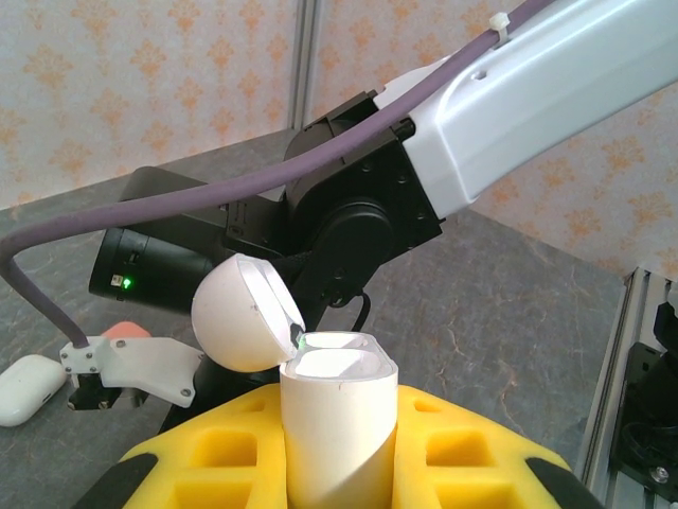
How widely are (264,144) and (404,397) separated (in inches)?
32.07

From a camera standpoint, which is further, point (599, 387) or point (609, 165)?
point (609, 165)

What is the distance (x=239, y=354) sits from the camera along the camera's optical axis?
0.228 ft

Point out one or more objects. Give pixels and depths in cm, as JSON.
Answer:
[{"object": "closed case", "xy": [27, 388], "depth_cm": 33.1}, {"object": "white charging case", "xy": [337, 425], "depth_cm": 6.5}]

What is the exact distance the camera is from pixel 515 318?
1.718 ft

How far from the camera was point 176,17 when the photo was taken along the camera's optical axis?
64.3cm

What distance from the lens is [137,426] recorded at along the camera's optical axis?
13.42 inches

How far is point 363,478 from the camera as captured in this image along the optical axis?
6.6cm

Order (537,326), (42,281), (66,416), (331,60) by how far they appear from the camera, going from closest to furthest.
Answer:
(66,416)
(42,281)
(537,326)
(331,60)

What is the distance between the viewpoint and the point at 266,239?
0.681ft

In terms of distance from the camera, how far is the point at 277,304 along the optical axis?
7.4cm

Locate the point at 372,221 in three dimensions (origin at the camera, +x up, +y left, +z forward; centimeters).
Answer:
(1.4, -1.6, 17.5)

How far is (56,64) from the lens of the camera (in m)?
0.544

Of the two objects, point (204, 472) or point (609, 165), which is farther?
point (609, 165)

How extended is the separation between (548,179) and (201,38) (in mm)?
630

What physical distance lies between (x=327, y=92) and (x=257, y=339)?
35.71 inches

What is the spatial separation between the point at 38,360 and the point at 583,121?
0.427m

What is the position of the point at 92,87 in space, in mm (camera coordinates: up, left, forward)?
(240, 345, 591)
